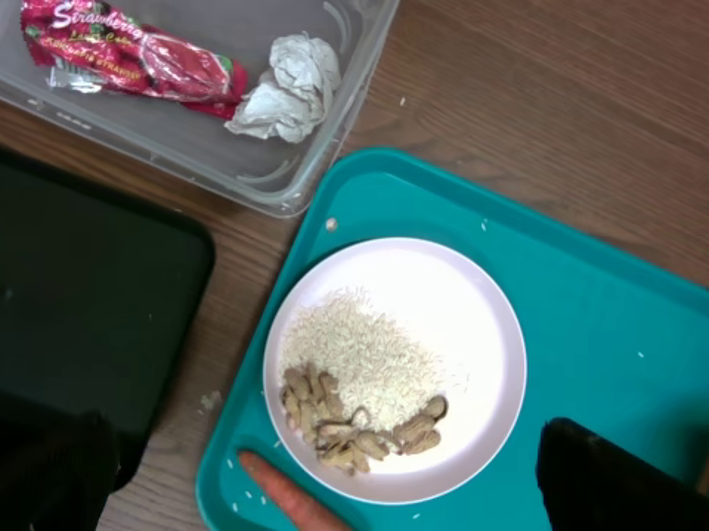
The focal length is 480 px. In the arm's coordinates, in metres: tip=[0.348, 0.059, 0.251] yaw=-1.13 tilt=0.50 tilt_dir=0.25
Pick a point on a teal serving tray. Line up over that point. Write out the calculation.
Teal serving tray: at (641, 344)
Spot straight below the gripper: (291, 325)
Error right in the picture ~ 0.274 m
Error up in the picture ~ -0.015 m
Picture right, in the arm's axes = (cos(yaw), sin(yaw)) = (cos(-1.13), sin(-1.13)) = (0.427, -0.904)
Picture up, in the arm's axes = (-sin(yaw), cos(yaw)) = (0.904, 0.427)
Move = error right * picture right + error up * picture up = 0.274 * (0.427, -0.904) + (-0.015) * (0.904, 0.427) = (0.103, -0.254) m
New position = tip + move = (0.348, 0.059) + (0.103, -0.254) = (0.451, -0.195) m
Length of the move = sqrt(0.103**2 + (-0.254)**2) = 0.274 m
Lined up already (within 0.02 m)? 0.274 >= 0.02, so no
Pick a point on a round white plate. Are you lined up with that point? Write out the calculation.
Round white plate: at (424, 285)
Spot straight below the gripper: (291, 325)
Error right in the picture ~ 0.097 m
Error up in the picture ~ 0.030 m
Picture right, in the arm's axes = (cos(yaw), sin(yaw)) = (cos(-1.13), sin(-1.13)) = (0.427, -0.904)
Picture up, in the arm's axes = (-sin(yaw), cos(yaw)) = (0.904, 0.427)
Move = error right * picture right + error up * picture up = 0.097 * (0.427, -0.904) + 0.030 * (0.904, 0.427) = (0.069, -0.075) m
New position = tip + move = (0.348, 0.059) + (0.069, -0.075) = (0.417, -0.016) m
Length of the move = sqrt(0.069**2 + (-0.075)**2) = 0.102 m
Lined up (within 0.02 m)? 0.102 >= 0.02, so no
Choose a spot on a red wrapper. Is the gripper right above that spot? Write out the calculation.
Red wrapper: at (110, 52)
Spot straight below the gripper: (291, 325)
Error right in the picture ~ -0.119 m
Error up in the picture ~ 0.177 m
Picture right, in the arm's axes = (cos(yaw), sin(yaw)) = (cos(-1.13), sin(-1.13)) = (0.427, -0.904)
Picture up, in the arm's axes = (-sin(yaw), cos(yaw)) = (0.904, 0.427)
Move = error right * picture right + error up * picture up = -0.119 * (0.427, -0.904) + 0.177 * (0.904, 0.427) = (0.109, 0.183) m
New position = tip + move = (0.348, 0.059) + (0.109, 0.183) = (0.457, 0.242) m
Length of the move = sqrt(0.109**2 + 0.183**2) = 0.213 m
Lined up (within 0.02 m)? 0.213 >= 0.02, so no
